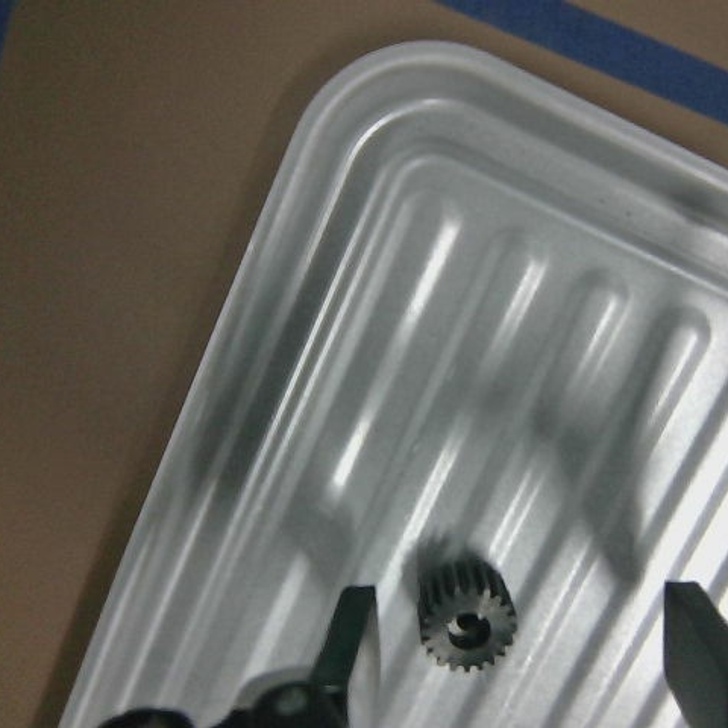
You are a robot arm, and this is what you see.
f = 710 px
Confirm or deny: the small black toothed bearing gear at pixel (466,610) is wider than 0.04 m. no
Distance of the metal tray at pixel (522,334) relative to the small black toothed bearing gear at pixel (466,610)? 0.060 m
